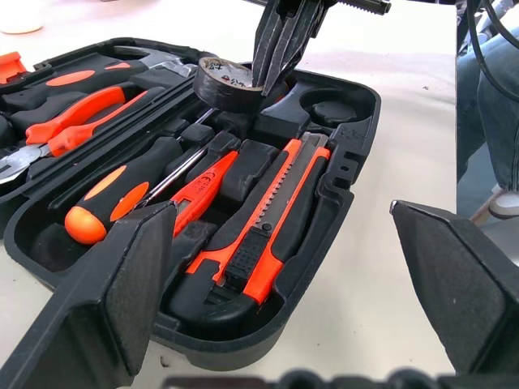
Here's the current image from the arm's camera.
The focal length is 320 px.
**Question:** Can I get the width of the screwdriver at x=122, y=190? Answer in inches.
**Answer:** ~0.9 in

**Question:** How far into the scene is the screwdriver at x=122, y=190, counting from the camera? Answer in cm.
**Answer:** ~17.4 cm

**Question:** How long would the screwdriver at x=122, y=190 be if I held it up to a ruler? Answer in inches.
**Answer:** ~3.3 in

